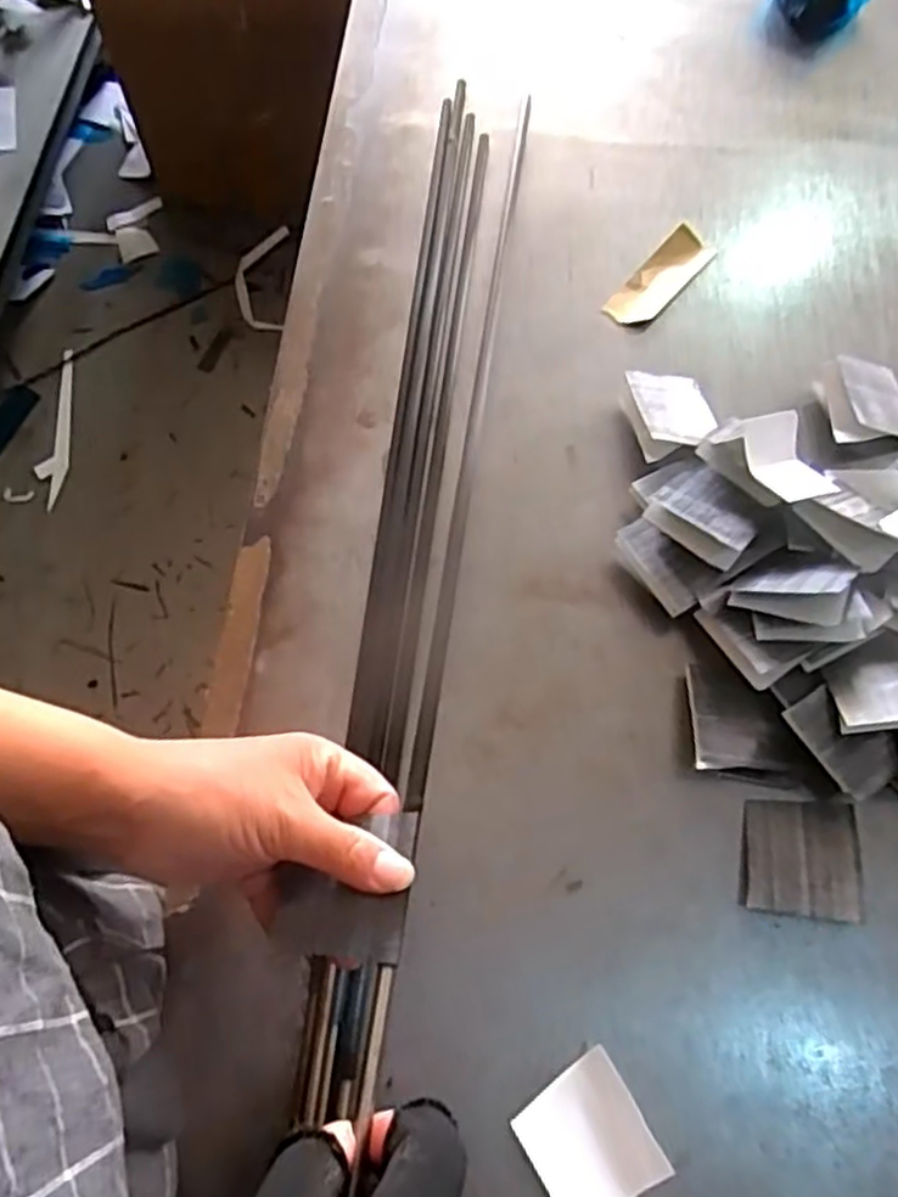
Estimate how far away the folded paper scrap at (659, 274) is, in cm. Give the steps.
Opposite edges: (699, 236), (616, 324)
True span ≈ 7.9 cm
Span in pixels = √((699 - 616)² + (324 - 236)²) = 121 px
Focal length ≈ 850 px
Distance = focal length · true span / span in pixels = 850 · 7.9 / 121 = 55.5 cm
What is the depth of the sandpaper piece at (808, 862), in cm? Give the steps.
Opposite edges: (802, 801), (803, 919)
True span ≈ 5.9 cm
Span in pixels = √((803 - 802)² + (919 - 801)²) = 118 px
Distance = focal length · true span / span in pixels = 850 · 5.9 / 118 = 42.5 cm
